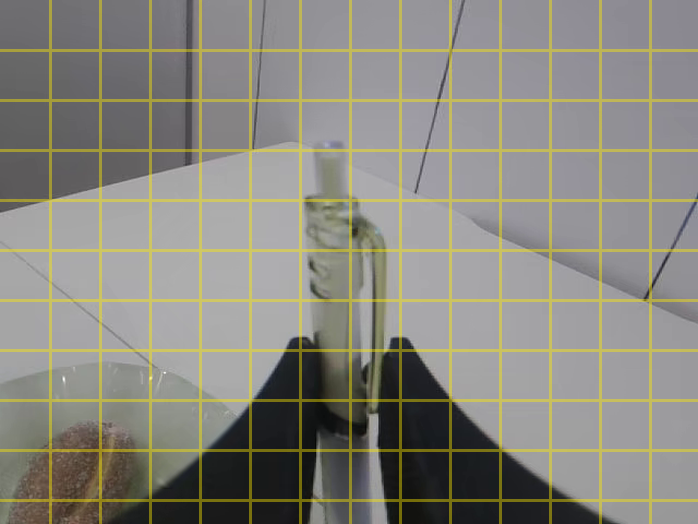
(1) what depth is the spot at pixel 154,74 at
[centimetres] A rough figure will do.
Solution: Approx. 118 cm
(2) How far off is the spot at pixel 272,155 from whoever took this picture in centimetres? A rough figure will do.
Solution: Approx. 103 cm
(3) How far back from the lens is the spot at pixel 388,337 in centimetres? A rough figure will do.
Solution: Approx. 60 cm
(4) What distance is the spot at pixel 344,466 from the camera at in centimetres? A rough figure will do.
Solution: Approx. 12 cm
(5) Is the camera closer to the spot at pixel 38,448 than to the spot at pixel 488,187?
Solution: Yes
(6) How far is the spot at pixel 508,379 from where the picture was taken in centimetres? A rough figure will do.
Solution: Approx. 58 cm
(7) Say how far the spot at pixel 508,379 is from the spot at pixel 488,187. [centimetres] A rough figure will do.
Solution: Approx. 40 cm
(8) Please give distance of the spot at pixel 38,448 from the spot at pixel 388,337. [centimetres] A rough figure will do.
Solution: Approx. 34 cm
